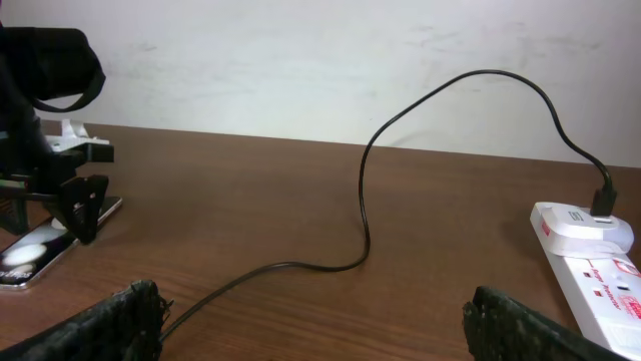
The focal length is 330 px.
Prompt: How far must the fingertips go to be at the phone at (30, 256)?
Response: 0.420 m

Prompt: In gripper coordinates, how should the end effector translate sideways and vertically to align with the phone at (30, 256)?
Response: 0.323 m to the left and 0.157 m down

